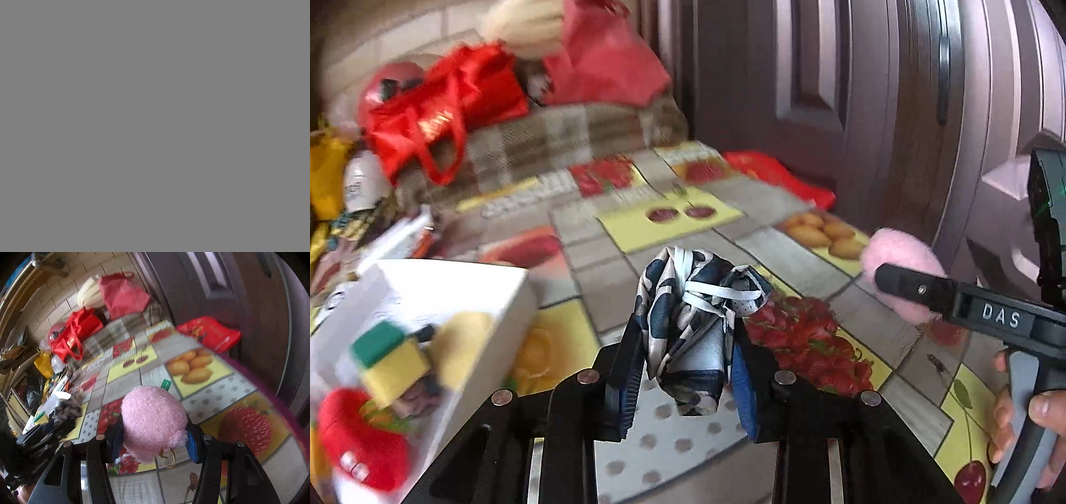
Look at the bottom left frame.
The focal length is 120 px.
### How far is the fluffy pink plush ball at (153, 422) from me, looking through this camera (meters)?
0.084 m

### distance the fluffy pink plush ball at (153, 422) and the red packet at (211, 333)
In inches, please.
21.8 in

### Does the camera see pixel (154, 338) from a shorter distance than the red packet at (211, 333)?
Yep

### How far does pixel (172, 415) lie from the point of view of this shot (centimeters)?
8.9 cm

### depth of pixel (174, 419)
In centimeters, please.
8.7 cm

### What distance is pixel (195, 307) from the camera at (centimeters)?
58.9 cm

